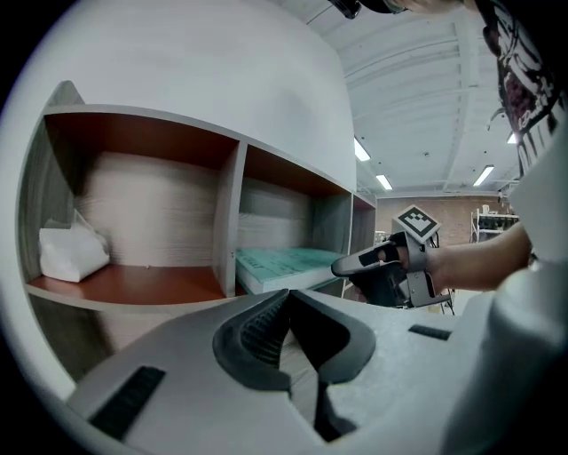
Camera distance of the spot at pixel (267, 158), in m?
0.199 m

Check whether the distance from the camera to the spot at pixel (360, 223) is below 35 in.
yes

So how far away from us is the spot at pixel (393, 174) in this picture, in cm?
315.7 cm

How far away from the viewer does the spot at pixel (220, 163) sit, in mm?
217 mm

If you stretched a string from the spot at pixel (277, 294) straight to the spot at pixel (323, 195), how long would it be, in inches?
14.0 in

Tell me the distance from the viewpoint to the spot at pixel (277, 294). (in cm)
9.6 cm

